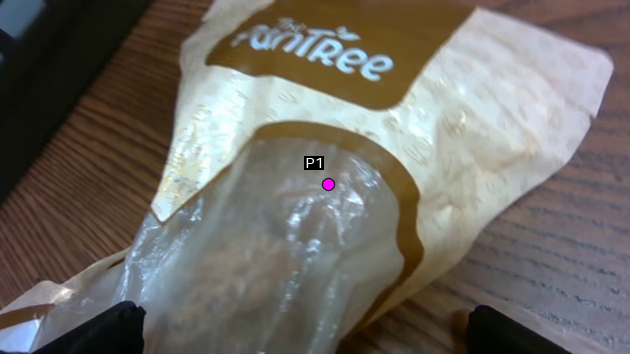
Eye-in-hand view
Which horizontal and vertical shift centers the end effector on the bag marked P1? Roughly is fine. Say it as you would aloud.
zero centimetres to the right / four centimetres up
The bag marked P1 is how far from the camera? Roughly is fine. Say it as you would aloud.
nine centimetres
